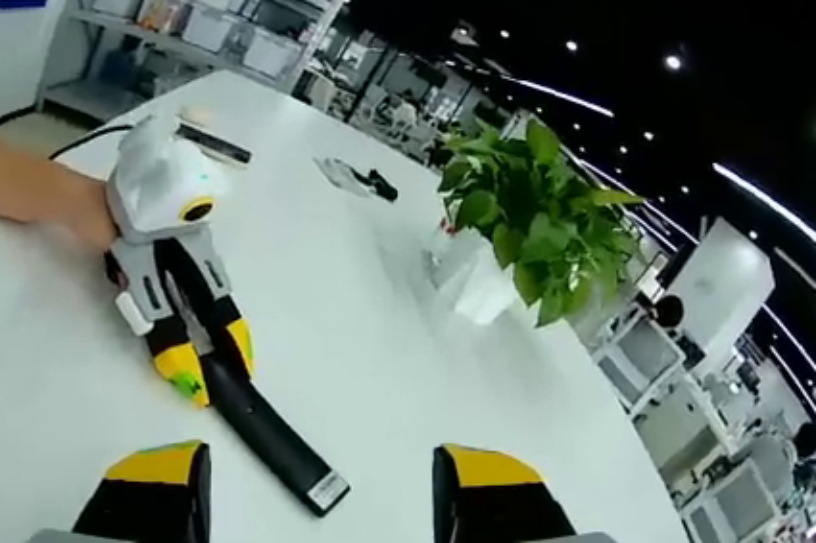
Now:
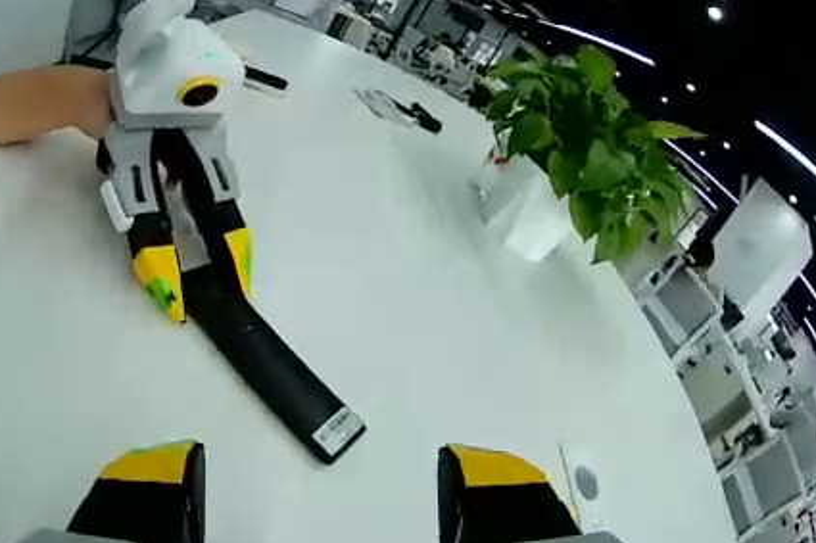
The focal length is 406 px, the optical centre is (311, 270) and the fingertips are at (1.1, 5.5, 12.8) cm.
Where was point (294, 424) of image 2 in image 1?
[291, 484]
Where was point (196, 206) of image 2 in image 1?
[196, 302]
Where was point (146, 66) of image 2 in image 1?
[148, 188]
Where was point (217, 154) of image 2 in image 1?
[208, 255]
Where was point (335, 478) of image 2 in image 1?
[326, 531]
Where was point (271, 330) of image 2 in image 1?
[269, 408]
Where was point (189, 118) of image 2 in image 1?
[184, 228]
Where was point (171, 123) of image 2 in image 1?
[168, 234]
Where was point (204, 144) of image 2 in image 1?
[196, 248]
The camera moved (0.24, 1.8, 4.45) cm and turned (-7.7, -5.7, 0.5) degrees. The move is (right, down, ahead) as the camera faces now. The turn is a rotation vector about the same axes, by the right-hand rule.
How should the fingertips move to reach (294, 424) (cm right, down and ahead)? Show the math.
In image 1: (291, 484)
Lens distortion: too large to triangulate
Depth ≈ 21.3 cm
Right of the camera ≈ -0.9 cm
Down from the camera ≈ 8.6 cm
From the fingertips = (right, down, depth) - fingertips = (-0.9, 8.6, 21.3) - (1.1, 5.5, 12.8) = (-2.0, 3.1, 8.5) cm
Would closing now pinch that exact spot? no
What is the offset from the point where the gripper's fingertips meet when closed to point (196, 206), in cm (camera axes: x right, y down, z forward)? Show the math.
In image 1: (196, 302)
Lens distortion: too large to triangulate
Depth ≈ 27.9 cm
Right of the camera ≈ -8.2 cm
Down from the camera ≈ -4.6 cm
From the fingertips = (right, down, depth) - fingertips = (-8.2, -4.6, 27.9) - (1.1, 5.5, 12.8) = (-9.3, -10.1, 15.1) cm
Would closing now pinch that exact spot? no
